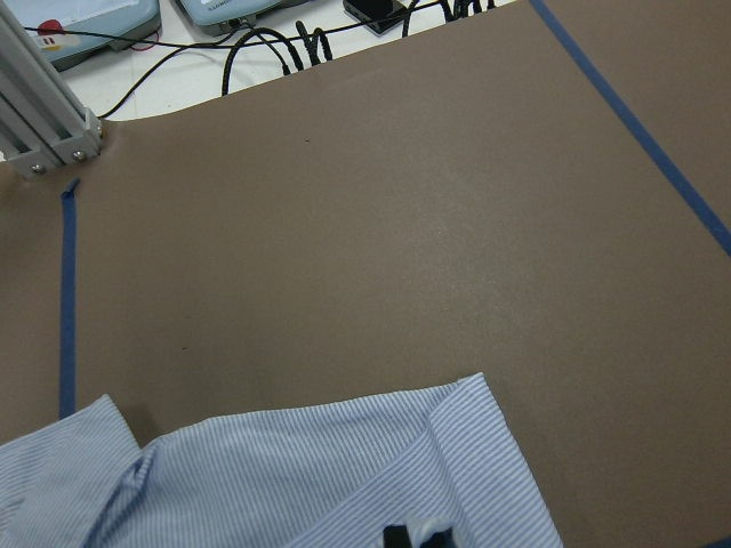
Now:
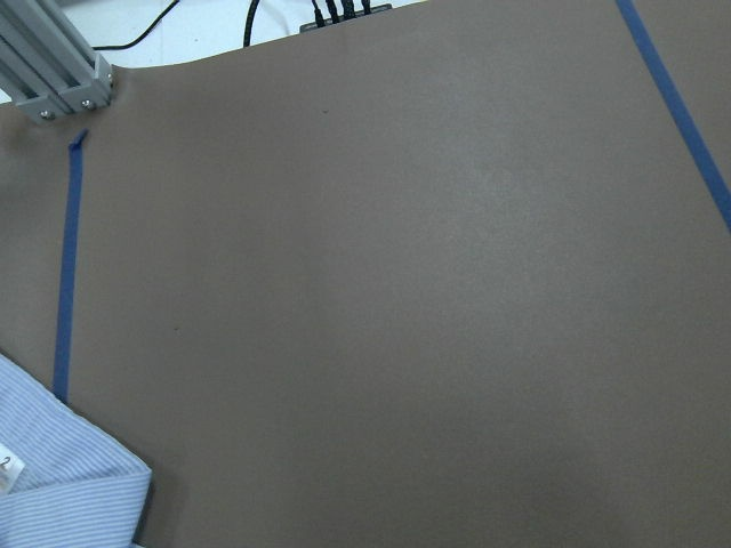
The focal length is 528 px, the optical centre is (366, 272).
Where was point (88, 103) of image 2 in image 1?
[79, 154]
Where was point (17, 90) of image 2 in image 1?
[10, 146]
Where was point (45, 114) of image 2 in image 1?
[36, 168]
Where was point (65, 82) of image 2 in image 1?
[57, 135]
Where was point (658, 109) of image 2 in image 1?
[603, 108]
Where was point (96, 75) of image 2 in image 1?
[87, 127]
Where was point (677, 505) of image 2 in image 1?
[687, 439]
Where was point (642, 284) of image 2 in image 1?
[617, 252]
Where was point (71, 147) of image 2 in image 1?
[63, 196]
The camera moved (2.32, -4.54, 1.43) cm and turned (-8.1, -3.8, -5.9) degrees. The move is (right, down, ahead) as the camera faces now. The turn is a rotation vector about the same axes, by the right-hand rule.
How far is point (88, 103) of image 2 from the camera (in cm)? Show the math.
Same point in image 1: (79, 154)
Lens distortion: small
Without the rotation = (79, 154) rotated by (8.1, 3.8, 5.9) degrees = (128, 50)
Shift in y = 50 - 103 = -53 px
Pixels from centre = 50 - 272 = -222 px
Depth = (focal length * move down - pixels from centre * move ahead) / shift = (528 * (-4.54) - (-222) * 1.43) / (-53) = (-2397.12 - (-317.46)) / (-53) = -2079.66 / (-53) = 39.2 cm
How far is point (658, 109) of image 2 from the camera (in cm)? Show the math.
Same point in image 1: (603, 108)
Lens distortion: small
Without the rotation = (603, 108) rotated by (8.1, 3.8, 5.9) degrees = (682, 45)
Shift in y = 45 - 109 = -64 px
Pixels from centre = 45 - 272 = -227 px
Depth = (focal length * move down - pixels from centre * move ahead) / shift = (528 * (-4.54) - (-227) * 1.43) / (-64) = (-2397.12 - (-324.61)) / (-64) = -2072.51 / (-64) = 32.4 cm
